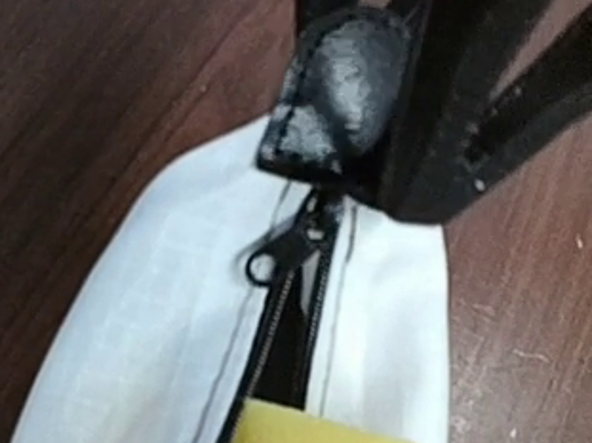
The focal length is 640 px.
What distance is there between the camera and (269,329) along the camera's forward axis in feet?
0.386

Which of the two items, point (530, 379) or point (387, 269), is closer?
point (387, 269)

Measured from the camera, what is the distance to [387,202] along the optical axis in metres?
0.112

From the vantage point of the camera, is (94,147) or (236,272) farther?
(94,147)

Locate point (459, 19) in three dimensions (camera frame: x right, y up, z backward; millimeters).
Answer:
(23, 27, -84)

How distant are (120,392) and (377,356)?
0.179 feet

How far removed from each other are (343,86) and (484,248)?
0.150 metres

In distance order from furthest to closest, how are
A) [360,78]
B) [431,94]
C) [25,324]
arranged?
[25,324] > [360,78] > [431,94]

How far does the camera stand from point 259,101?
23.5 cm

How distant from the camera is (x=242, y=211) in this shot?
0.124m

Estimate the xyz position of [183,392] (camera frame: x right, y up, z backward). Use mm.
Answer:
(-20, -30, -110)

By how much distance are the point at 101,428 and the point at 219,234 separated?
0.043 metres

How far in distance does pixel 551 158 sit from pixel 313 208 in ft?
0.617

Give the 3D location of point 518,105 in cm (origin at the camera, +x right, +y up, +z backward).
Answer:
(4.0, 2.0, -10.8)

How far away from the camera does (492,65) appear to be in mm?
88

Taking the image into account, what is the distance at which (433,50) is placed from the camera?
9.0cm

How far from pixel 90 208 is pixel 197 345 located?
107mm

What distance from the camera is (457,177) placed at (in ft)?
0.359

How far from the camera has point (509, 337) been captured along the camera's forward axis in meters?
0.239

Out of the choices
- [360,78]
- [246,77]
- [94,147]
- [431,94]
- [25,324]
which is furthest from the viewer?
[246,77]

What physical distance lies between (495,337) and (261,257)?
0.148 meters

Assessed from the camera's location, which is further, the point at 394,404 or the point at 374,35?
the point at 394,404

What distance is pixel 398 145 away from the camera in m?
0.105
